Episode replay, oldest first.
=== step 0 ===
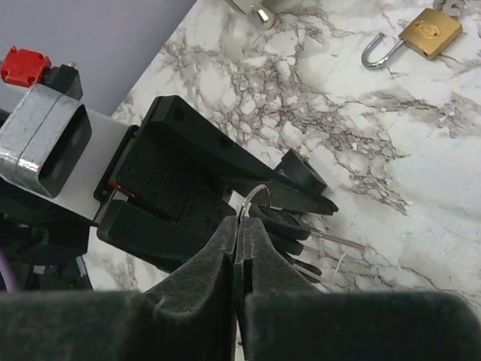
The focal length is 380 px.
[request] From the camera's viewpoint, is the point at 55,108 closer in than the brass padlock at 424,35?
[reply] Yes
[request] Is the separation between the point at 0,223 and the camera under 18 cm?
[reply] No
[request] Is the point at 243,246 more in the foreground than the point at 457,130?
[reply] Yes
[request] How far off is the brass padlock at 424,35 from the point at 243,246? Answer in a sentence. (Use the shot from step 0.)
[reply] From the point at 243,246 to the brass padlock at 424,35 it is 35.6 cm.
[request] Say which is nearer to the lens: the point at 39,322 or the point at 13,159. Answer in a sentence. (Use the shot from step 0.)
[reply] Checking the point at 39,322 against the point at 13,159, the one with less depth is the point at 39,322.
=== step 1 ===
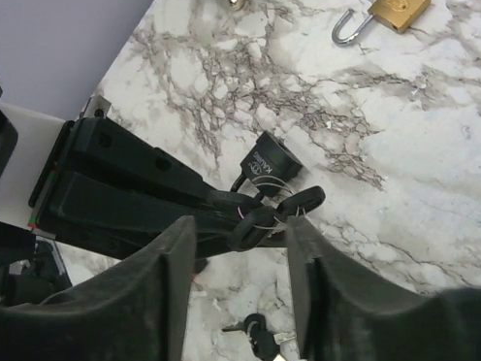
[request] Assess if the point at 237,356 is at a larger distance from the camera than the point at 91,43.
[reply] No
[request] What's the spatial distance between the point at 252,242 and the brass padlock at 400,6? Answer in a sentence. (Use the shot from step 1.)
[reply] distance from the point at 252,242 to the brass padlock at 400,6 is roughly 30.1 cm
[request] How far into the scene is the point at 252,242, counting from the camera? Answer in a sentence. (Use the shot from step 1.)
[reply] Relative to the camera, the point at 252,242 sits at a depth of 18.9 cm.
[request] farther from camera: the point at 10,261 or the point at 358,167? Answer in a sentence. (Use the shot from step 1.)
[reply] Ranking the point at 10,261 and the point at 358,167 by depth, the farther comes out as the point at 358,167.
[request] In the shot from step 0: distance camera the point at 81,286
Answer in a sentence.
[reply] The point at 81,286 appears at a camera distance of 59.6 cm.
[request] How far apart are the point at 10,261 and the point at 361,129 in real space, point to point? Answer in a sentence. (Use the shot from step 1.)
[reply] The distance from the point at 10,261 to the point at 361,129 is 32.2 cm.
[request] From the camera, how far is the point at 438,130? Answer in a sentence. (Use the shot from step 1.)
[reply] The point at 438,130 is at a depth of 32.0 cm.
